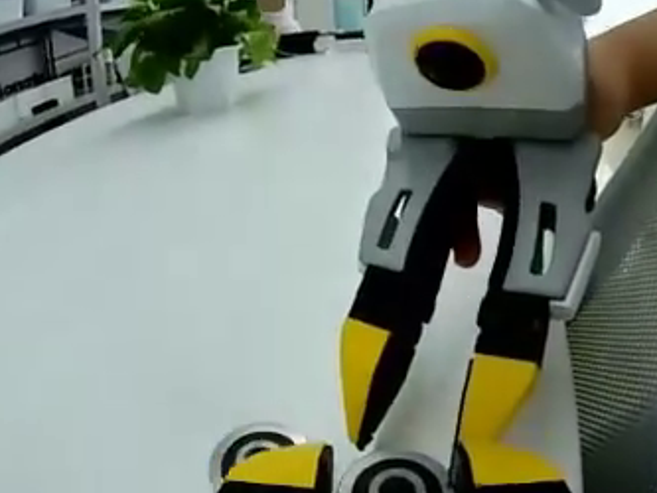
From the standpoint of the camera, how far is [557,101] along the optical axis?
0.11 m

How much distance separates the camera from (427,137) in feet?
0.54

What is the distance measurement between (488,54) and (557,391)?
6.19 inches

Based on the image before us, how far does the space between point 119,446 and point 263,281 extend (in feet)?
0.47

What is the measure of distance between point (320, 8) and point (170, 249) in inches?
229.89

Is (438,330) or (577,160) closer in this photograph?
(577,160)

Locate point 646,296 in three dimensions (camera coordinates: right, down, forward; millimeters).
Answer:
(180, 29, 188)

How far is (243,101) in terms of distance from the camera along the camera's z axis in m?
0.86

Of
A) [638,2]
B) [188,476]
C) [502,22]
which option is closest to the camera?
[502,22]

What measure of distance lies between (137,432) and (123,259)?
17.8cm

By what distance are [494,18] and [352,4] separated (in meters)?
2.14

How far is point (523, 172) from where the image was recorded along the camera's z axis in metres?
0.14

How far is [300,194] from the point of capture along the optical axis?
0.39 meters

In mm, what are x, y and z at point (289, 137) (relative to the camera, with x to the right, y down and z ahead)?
(-59, -152, 574)

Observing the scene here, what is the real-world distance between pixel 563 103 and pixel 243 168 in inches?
15.79

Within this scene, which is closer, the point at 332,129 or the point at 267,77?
the point at 332,129

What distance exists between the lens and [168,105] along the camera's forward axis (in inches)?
37.57

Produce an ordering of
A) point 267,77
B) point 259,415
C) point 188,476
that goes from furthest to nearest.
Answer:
1. point 267,77
2. point 259,415
3. point 188,476

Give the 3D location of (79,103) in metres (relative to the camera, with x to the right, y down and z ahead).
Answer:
(-1.523, -0.831, 2.076)

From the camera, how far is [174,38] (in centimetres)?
69.3

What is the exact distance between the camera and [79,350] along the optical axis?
0.23 metres

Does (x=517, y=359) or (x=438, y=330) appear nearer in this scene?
(x=517, y=359)

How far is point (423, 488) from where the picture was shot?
12.4 centimetres
